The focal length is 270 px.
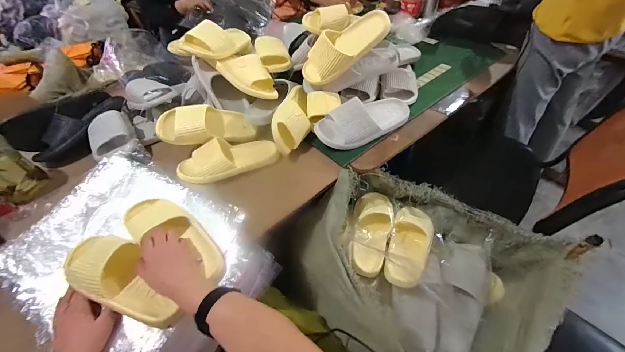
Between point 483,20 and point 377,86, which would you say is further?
point 483,20

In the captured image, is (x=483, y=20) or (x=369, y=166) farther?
(x=483, y=20)

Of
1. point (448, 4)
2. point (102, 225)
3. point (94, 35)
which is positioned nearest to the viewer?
point (102, 225)

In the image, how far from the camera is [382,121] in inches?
29.70

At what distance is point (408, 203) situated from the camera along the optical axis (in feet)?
2.780

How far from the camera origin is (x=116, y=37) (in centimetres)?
215.8

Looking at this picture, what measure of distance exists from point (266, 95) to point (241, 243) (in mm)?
419

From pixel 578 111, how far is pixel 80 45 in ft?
10.446

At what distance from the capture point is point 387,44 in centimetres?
89.7

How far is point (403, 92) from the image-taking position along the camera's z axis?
0.866 meters

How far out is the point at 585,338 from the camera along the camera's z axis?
69.3 cm

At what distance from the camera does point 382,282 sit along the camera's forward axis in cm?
68.4

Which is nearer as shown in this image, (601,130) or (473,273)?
(473,273)

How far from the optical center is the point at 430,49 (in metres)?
1.113

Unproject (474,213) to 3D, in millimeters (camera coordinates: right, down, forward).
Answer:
(468, 109, 781)

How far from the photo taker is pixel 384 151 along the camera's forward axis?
28.07 inches

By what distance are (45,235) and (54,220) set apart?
0.036 m

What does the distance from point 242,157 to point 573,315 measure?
982 mm

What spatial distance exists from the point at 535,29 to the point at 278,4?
128.4cm

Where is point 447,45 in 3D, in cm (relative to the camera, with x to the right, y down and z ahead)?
(55.2, -53.3, 110.6)

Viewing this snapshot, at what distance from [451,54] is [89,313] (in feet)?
4.329

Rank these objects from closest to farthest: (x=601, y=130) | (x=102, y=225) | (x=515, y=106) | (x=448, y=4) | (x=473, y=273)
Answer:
(x=102, y=225) → (x=473, y=273) → (x=601, y=130) → (x=515, y=106) → (x=448, y=4)

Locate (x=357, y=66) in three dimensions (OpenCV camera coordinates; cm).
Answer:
(13.6, -33.0, 81.7)
